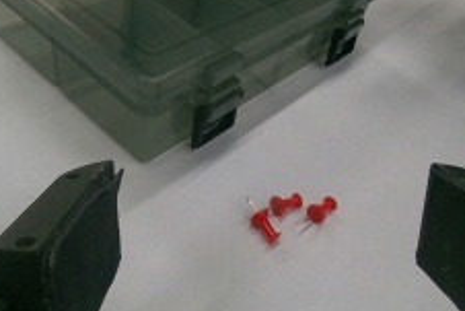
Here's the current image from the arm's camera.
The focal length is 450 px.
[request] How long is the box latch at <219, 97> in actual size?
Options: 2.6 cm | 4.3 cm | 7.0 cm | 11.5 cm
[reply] 4.3 cm
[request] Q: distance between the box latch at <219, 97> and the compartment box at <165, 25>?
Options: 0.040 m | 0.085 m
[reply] 0.040 m
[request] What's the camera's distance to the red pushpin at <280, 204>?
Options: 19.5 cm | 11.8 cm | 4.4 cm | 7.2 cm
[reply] 19.5 cm
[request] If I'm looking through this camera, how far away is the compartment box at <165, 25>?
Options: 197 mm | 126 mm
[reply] 197 mm
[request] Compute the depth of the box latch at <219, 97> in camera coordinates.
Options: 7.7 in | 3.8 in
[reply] 7.7 in
